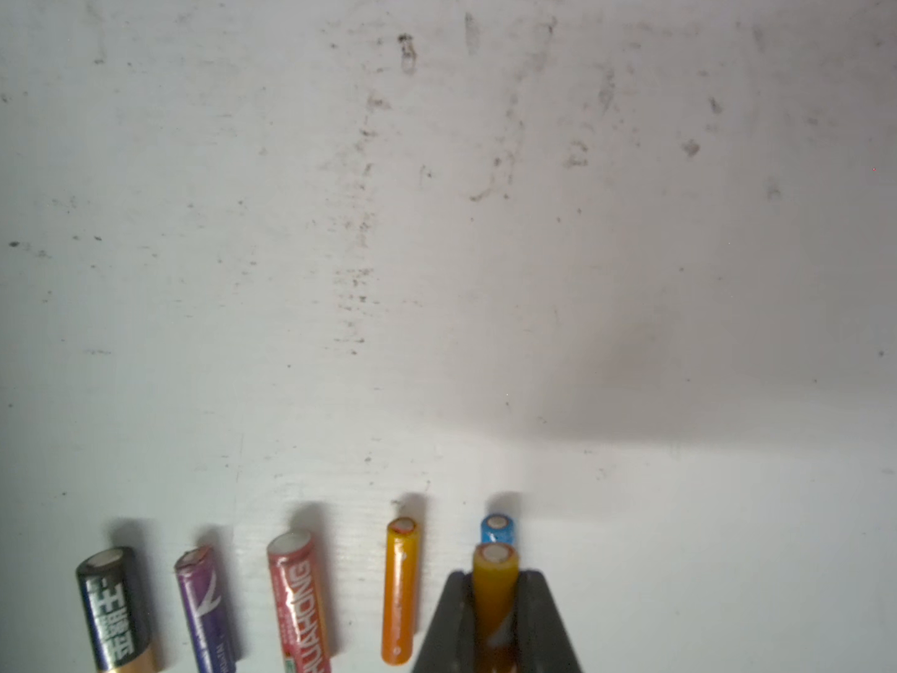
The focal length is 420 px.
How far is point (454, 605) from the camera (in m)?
0.081
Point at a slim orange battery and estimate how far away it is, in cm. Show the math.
Pixel: (403, 540)
Opposite edges: (397, 664), (404, 517)
Span in pixels = √((404 - 397)² + (664 - 517)²) = 147 px
Actual span ≈ 4.4 cm
Distance = focal length · actual span / span in pixels = 420 · 4.4 / 147 = 12.6 cm
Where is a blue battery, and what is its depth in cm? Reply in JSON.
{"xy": [497, 527], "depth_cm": 12.5}
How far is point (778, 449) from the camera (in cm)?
12.1
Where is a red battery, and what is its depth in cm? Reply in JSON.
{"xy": [295, 574], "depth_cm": 12.2}
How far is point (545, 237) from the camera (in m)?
0.114
